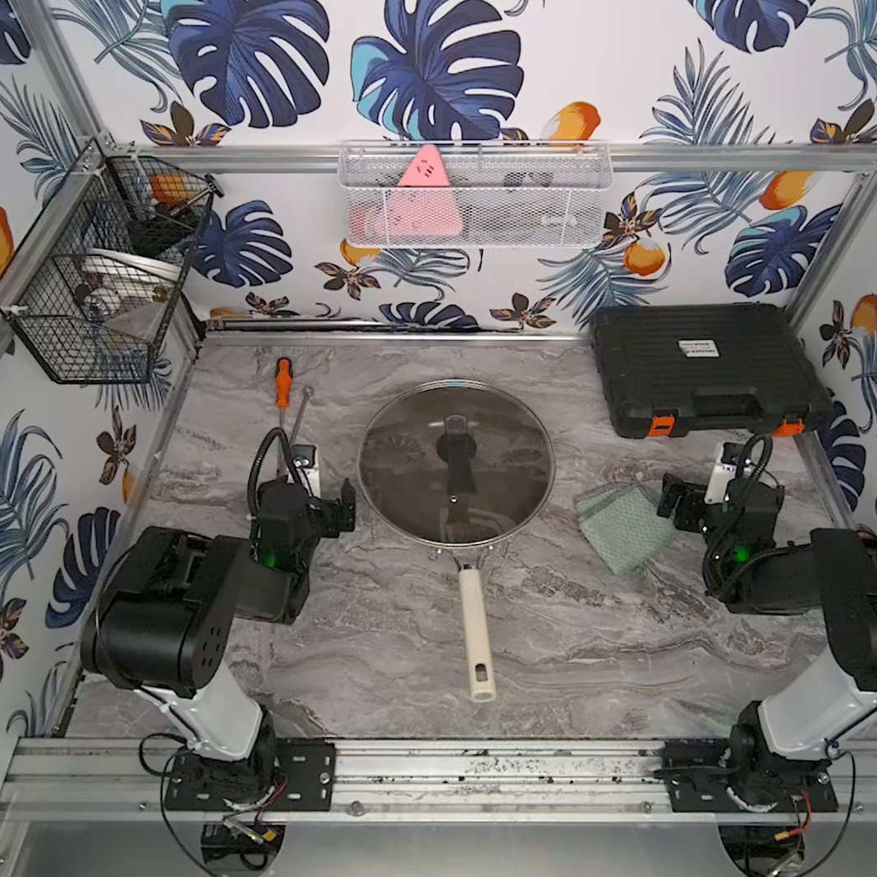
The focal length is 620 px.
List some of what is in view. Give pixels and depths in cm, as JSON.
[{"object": "black tool case", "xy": [722, 363], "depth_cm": 111.0}]
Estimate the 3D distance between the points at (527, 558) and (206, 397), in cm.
65.4
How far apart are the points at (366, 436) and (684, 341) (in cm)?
60.6
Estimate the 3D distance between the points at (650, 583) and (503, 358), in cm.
51.8
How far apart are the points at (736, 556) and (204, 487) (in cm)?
80.8
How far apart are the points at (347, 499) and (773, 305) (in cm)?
89.9
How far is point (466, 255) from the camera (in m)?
1.120
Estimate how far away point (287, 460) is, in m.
0.808
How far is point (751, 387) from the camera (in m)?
1.053
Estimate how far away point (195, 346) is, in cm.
124.8
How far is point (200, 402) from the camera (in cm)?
114.2
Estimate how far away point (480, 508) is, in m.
0.929
